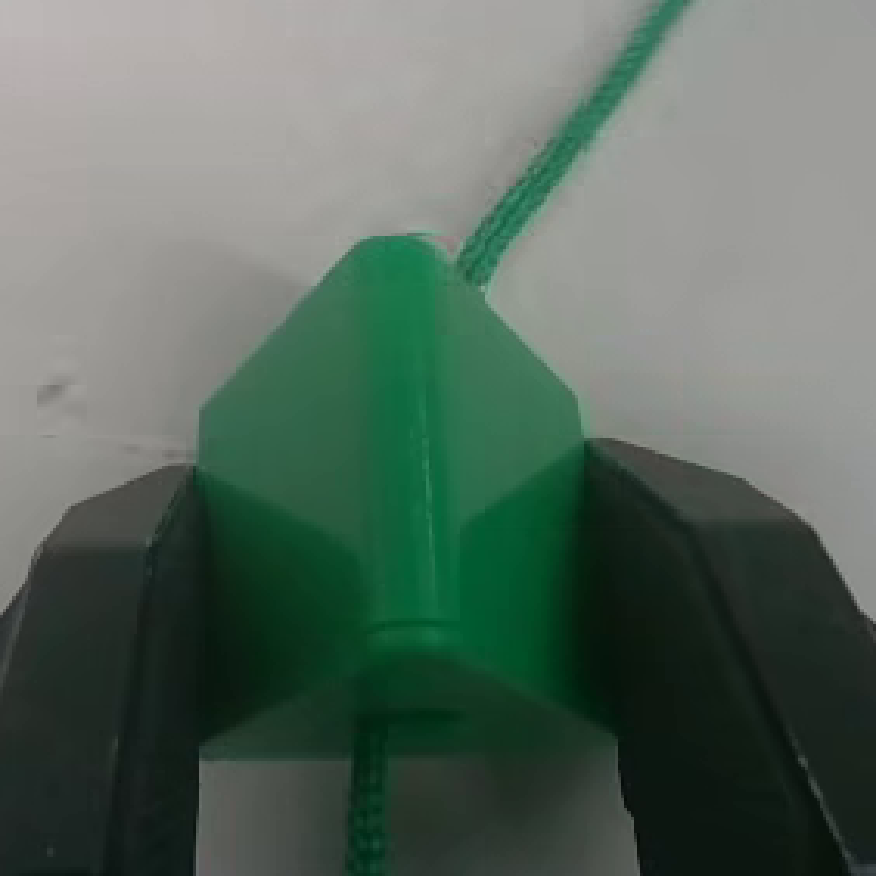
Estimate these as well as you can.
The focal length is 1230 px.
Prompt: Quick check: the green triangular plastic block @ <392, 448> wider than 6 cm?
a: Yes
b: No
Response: b

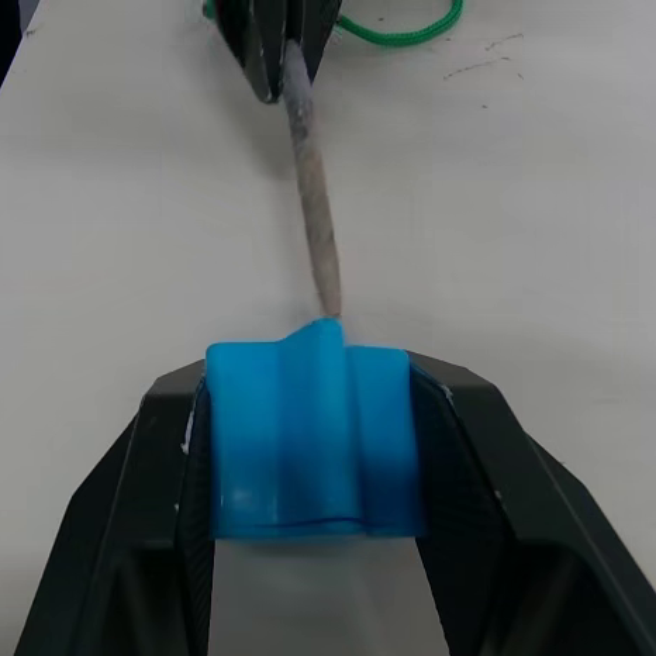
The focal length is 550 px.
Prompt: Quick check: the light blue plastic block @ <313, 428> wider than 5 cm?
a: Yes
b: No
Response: b

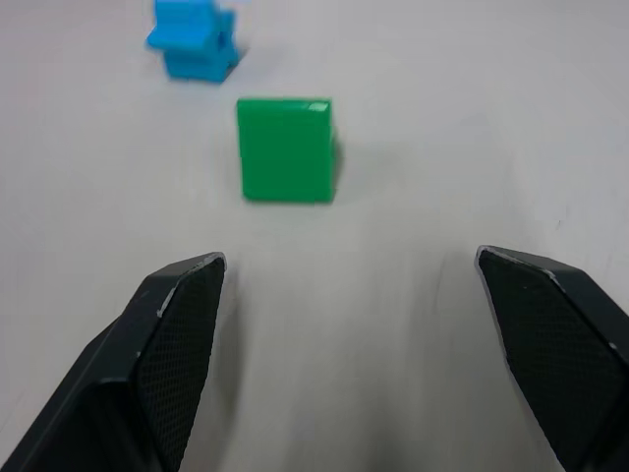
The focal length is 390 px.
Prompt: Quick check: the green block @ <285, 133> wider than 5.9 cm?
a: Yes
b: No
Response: b

